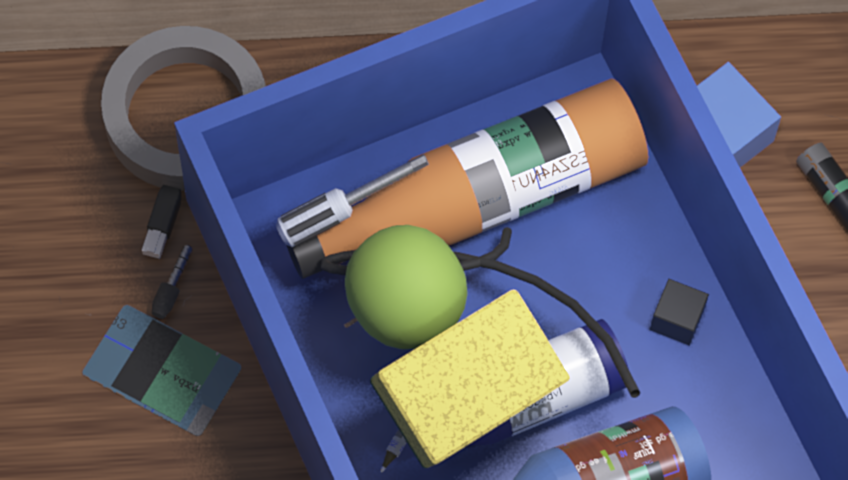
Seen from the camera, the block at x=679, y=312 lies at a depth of 6.0 ft.
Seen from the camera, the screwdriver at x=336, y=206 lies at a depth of 5.9 ft.
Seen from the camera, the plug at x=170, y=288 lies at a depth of 6.0 ft.
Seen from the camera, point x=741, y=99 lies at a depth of 6.1 ft.
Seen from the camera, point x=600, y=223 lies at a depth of 6.1 ft.
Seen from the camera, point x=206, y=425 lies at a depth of 6.0 ft.
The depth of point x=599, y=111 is 6.0 ft.
